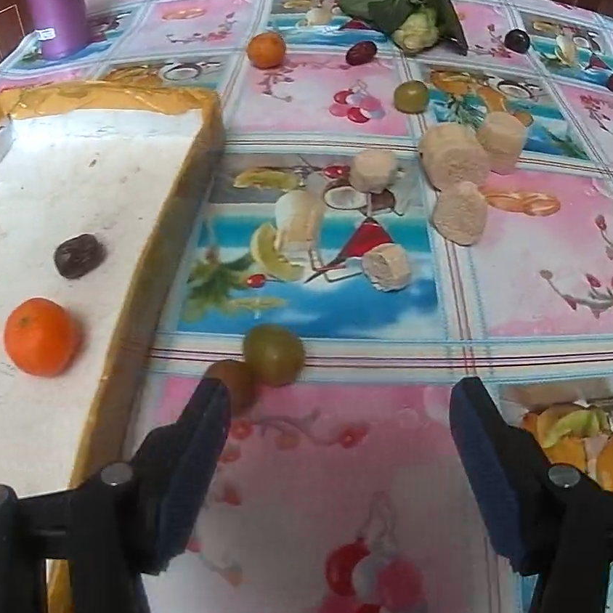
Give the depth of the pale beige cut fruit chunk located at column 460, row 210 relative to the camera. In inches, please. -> 8.6 in
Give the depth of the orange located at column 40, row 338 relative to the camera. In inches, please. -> 6.1 in
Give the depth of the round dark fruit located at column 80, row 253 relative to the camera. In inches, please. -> 7.7 in
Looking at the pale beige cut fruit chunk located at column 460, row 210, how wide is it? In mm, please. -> 27 mm
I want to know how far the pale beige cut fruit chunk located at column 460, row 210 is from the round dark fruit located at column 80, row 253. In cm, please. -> 19.2 cm
